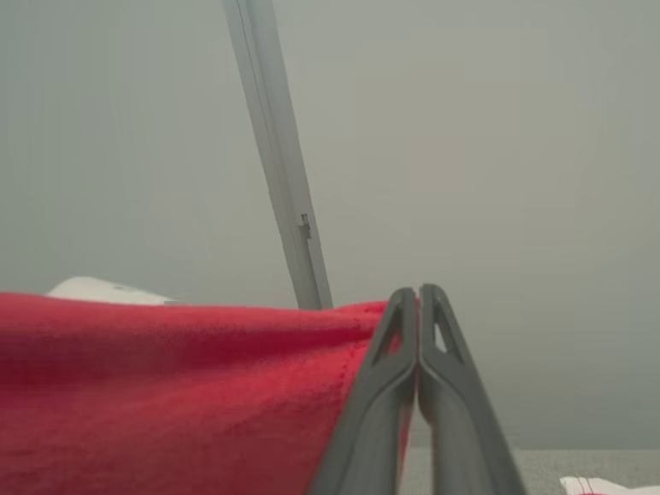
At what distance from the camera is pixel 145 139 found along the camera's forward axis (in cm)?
62.6

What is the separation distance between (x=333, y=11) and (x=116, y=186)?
40.2 centimetres

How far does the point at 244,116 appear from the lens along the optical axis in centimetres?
56.5

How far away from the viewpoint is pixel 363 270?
567mm

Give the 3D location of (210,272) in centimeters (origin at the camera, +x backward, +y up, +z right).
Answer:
(-66.8, -3.7, -17.4)

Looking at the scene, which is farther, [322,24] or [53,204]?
[53,204]

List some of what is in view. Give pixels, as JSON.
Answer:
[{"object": "garment", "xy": [78, 397]}]

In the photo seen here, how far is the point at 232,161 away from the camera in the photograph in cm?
59.3

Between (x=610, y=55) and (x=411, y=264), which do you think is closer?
(x=610, y=55)

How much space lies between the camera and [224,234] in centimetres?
63.7

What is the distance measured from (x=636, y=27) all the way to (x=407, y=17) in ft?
0.745

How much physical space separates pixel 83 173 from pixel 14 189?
0.463ft

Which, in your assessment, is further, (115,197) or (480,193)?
(115,197)

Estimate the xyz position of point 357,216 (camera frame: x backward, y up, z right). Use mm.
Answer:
(-543, 39, 35)

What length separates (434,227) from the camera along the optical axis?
509 millimetres

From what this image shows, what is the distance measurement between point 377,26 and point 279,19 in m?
0.115

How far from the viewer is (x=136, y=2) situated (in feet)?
1.844

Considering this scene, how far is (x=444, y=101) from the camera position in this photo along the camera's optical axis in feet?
1.497
